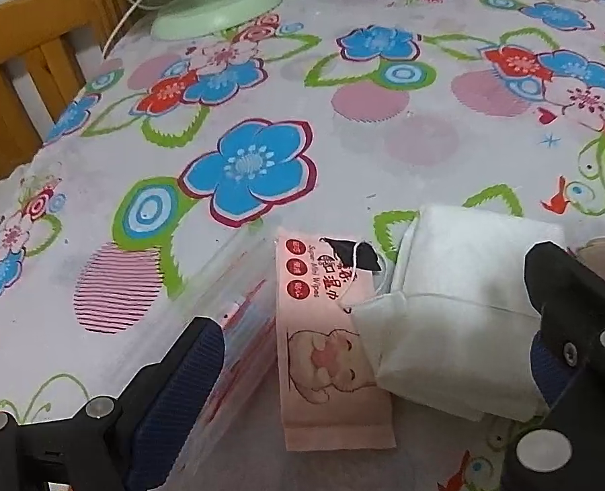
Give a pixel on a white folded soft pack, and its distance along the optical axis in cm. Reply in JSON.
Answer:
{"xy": [464, 311], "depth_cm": 13.1}

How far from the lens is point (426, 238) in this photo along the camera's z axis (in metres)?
0.156

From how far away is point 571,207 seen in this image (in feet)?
0.588

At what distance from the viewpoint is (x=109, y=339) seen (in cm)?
18.3

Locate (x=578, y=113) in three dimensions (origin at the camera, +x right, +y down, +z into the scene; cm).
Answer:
(18.6, -8.9, 22.6)

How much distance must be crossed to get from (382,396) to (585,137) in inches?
8.07

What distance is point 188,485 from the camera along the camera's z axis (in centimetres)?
13.5

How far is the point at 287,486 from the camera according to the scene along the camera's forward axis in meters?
0.130

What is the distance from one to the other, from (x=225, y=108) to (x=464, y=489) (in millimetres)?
279

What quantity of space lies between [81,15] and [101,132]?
35.7 centimetres

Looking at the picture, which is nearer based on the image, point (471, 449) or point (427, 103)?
point (471, 449)

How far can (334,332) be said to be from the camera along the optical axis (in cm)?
14.8

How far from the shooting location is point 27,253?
0.763 feet

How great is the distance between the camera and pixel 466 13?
35.3cm

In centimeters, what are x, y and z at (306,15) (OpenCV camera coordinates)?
(-0.3, -24.7, 39.9)

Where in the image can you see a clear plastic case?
(235,324)

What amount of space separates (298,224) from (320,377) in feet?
0.289

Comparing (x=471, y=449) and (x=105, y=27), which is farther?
(x=105, y=27)

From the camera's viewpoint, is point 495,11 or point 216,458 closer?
point 216,458
